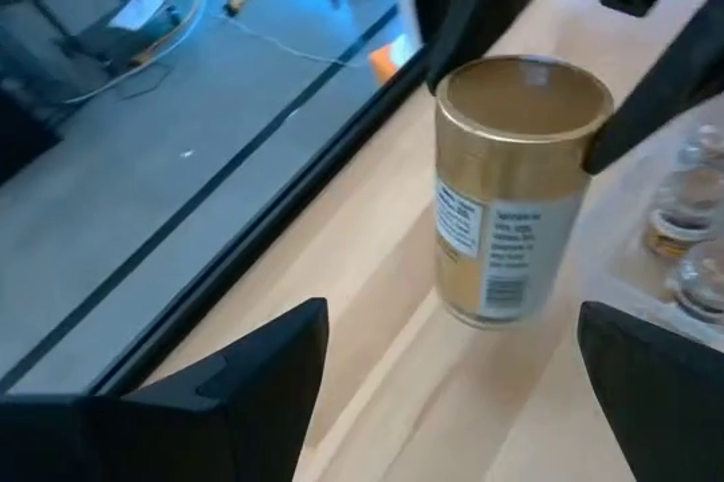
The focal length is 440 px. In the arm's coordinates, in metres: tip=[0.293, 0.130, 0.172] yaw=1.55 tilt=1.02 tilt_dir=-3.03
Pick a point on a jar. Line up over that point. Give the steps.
Jar: at (514, 188)
Spot straight below the gripper: (486, 464)
Gap right in the image: about 0.025 m
Gap up in the image: about 0.050 m
Image right, in the arm's axes = (cos(yaw), sin(yaw)) = (cos(1.55), sin(1.55)) = (0.021, 1.000)
Image up, in the arm's axes = (-sin(yaw), cos(yaw)) = (-1.000, 0.021)
Move = gap right * image right + gap up * image up = 0.025 * (0.021, 1.000) + 0.050 * (-1.000, 0.021) = (-0.049, 0.026) m
Target = tip + move = (0.293, 0.130) + (-0.049, 0.026) = (0.244, 0.156) m
Length of the move = sqrt((-0.049)^2 + 0.026^2) = 0.055 m
Lined up to begin with (within 0.02 m)? 0.055 >= 0.02, so no
